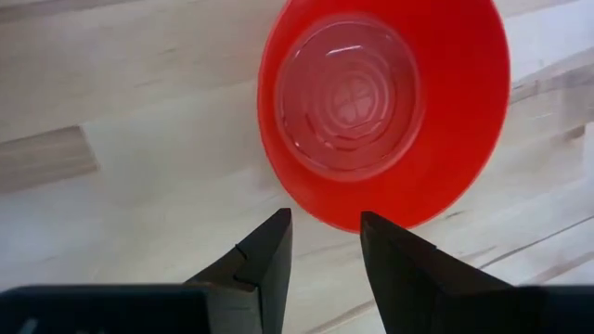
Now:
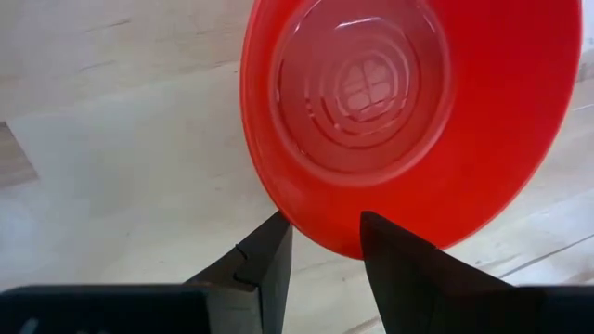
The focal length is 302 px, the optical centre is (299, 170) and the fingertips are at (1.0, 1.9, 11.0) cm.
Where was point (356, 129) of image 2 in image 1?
[348, 134]
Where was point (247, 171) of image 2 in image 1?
[262, 167]
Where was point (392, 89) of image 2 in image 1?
[377, 101]
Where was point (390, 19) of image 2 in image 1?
[368, 47]
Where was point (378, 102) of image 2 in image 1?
[363, 111]
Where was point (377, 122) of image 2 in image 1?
[366, 127]
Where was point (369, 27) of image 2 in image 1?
[352, 53]
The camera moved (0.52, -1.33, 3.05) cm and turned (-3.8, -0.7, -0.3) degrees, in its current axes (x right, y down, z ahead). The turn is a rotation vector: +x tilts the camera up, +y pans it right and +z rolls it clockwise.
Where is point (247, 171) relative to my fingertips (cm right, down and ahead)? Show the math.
Same point in image 1: (262, 167)
Lens distortion: small
Without the rotation = (262, 167) rotated by (3.8, 0.7, 0.3) degrees = (266, 147)
Disparity in y = 147 - 171 = -24 px
Pixels from centre = 147 - 170 = -23 px
Depth = (focal length * move down - pixels from centre * move ahead) / disparity = (302 * (-1.33) - (-23) * 3.05) / (-24) = (-401.66 - (-70.15)) / (-24) = -331.51 / (-24) = 13.8 cm
Right of the camera = (x - centre x) * depth / focal length = (247 - 299) * 13.8 / 302 = -2.4 cm
Down from the camera = (y - centre y) * depth / focal length = (171 - 170) * 13.8 / 302 = 0.0 cm
From the fingertips = (right, down, depth) - fingertips = (-2.4, 0.0, 13.8) - (1.0, 1.9, 11.0) = (-3.4, -1.9, 2.8) cm
Would closing now pinch that exact spot? no
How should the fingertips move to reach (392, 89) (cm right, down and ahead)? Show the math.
Same point in image 1: (377, 101)
Lens distortion: small
Without the rotation = (377, 101) rotated by (3.8, 0.7, 0.3) degrees = (383, 80)
Disparity in x = 383 - 392 = -9 px, too small to triangulate
Depth ~ 13.7 cm
Right of the camera = (x - centre x) * depth / focal length = (392 - 299) * 13.7 / 302 = 4.2 cm
Down from the camera = (y - centre y) * depth / focal length = (89 - 170) * 13.7 / 302 = -3.7 cm
From the fingertips = (right, down, depth) - fingertips = (4.2, -3.7, 13.7) - (1.0, 1.9, 11.0) = (3.2, -5.6, 2.7) cm
Would closing now pinch that exact spot? no
